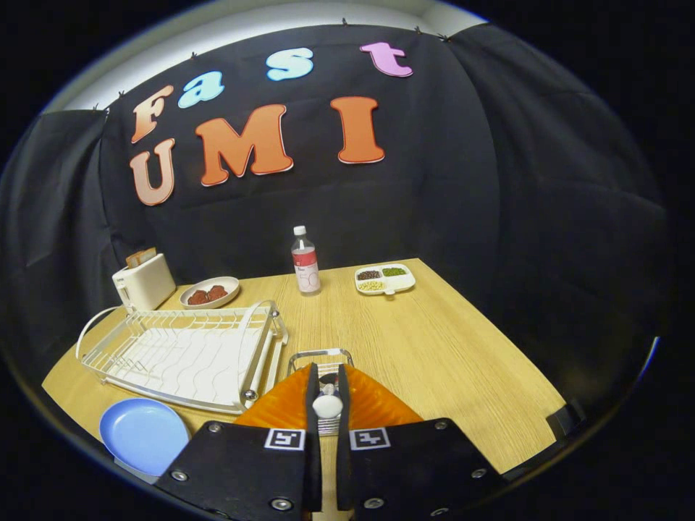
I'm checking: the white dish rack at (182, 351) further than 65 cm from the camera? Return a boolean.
False
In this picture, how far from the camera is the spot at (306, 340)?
38.3 cm.
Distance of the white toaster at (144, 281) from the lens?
50.1 cm.
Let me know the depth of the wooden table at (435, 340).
35.4 cm.
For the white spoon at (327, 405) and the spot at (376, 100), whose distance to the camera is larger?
The spot at (376, 100).
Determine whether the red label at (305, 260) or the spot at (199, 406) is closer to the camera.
The spot at (199, 406).
